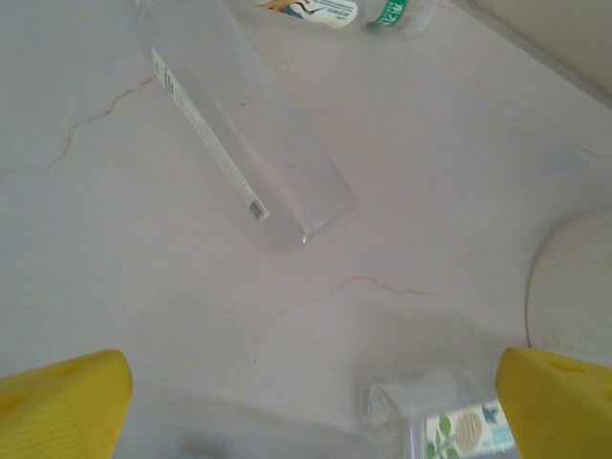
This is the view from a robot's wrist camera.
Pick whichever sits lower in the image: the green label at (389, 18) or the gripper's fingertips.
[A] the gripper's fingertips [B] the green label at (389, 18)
A
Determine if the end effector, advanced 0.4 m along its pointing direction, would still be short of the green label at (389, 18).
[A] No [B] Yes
A
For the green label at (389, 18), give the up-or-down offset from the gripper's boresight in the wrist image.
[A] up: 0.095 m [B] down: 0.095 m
A
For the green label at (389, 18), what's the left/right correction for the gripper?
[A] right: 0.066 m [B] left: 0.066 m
A
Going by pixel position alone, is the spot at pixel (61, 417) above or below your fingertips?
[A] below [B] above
A
